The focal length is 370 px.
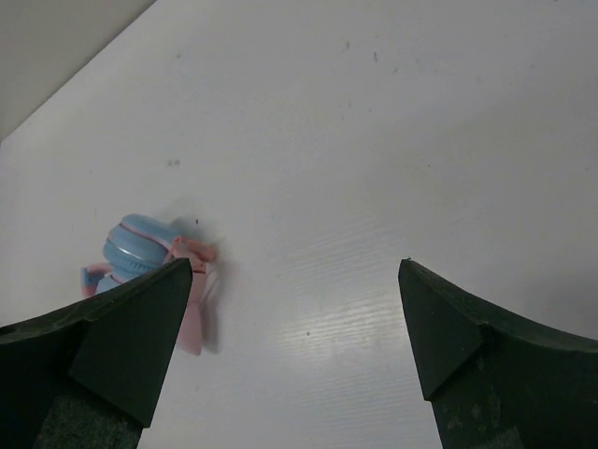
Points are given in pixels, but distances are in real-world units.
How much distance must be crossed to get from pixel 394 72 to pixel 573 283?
0.22m

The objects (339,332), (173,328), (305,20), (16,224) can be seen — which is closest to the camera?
(173,328)

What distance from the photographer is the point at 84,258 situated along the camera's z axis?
0.54 meters

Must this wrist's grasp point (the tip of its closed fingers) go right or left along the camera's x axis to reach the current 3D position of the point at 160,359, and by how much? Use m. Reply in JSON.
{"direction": "left", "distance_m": 0.043}

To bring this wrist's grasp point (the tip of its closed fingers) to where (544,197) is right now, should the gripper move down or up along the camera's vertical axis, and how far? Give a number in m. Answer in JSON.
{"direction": "up", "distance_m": 0.036}

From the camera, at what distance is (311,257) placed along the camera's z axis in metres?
0.34

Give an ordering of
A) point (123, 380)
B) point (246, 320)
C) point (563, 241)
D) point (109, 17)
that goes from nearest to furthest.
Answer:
point (123, 380)
point (563, 241)
point (246, 320)
point (109, 17)

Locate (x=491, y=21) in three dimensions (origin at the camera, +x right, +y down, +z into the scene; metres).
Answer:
(0.152, -0.165, 0.298)

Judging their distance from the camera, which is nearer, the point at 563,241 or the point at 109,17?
the point at 563,241

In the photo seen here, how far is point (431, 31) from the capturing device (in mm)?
325

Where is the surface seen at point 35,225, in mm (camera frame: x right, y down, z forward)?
(-485, 7, 646)

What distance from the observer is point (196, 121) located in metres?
0.47

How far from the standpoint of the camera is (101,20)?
60.4cm

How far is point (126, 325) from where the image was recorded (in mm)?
98

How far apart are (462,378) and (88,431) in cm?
8.9

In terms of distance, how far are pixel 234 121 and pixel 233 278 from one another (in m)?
0.18

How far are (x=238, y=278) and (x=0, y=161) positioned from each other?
2.470ft

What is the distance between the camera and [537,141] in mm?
262

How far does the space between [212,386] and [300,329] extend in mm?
120

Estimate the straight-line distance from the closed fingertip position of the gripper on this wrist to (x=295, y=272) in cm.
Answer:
19.9

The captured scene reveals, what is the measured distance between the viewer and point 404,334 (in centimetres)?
28.3

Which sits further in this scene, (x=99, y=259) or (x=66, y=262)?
(x=66, y=262)

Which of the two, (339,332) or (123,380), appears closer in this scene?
(123,380)

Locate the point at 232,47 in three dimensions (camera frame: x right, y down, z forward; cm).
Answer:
(-9.6, -22.2, 46.5)

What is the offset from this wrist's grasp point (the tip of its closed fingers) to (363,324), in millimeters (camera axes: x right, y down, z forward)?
(52, 65, 152)

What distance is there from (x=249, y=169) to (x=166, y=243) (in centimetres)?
11.7

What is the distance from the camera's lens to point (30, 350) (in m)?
0.06
